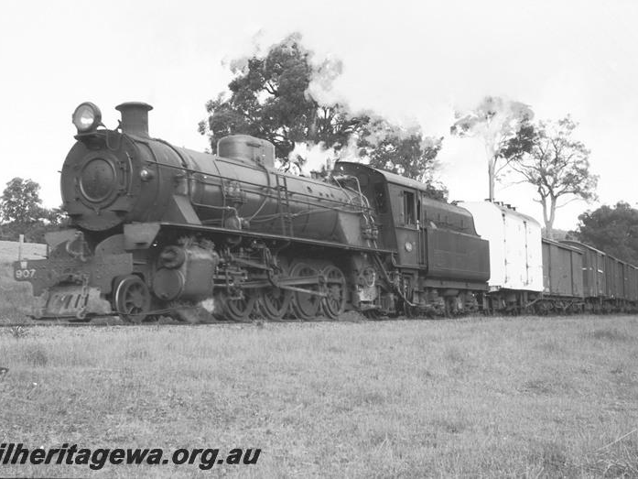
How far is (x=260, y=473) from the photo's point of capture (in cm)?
391

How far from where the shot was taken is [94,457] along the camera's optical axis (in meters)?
4.01

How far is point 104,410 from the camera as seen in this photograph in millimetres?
4969

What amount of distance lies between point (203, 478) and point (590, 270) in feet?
109

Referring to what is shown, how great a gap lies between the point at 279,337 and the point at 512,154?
123 feet

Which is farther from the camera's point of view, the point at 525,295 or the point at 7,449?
the point at 525,295

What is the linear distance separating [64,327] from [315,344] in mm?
3731

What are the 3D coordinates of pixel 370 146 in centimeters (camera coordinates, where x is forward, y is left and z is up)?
(3108, -235, 428)

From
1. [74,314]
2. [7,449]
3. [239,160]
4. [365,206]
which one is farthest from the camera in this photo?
[365,206]

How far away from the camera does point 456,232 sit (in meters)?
20.9

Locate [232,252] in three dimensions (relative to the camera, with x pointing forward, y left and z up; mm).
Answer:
(13607, 1740, -256)

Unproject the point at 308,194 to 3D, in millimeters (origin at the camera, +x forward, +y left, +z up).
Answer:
(15885, 256, 1050)

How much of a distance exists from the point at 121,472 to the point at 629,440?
11.6ft

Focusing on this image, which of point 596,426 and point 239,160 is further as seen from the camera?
point 239,160

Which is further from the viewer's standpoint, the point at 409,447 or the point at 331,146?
the point at 331,146

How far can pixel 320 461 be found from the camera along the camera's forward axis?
4.25 m

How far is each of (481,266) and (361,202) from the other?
625cm

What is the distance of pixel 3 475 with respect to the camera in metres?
3.61

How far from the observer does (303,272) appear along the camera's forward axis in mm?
15753

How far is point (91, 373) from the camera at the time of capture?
6.11m

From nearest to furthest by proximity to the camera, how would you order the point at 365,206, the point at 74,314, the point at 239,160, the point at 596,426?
the point at 596,426 < the point at 74,314 < the point at 239,160 < the point at 365,206

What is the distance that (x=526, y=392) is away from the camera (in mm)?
6926

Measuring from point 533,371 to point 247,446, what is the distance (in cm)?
470
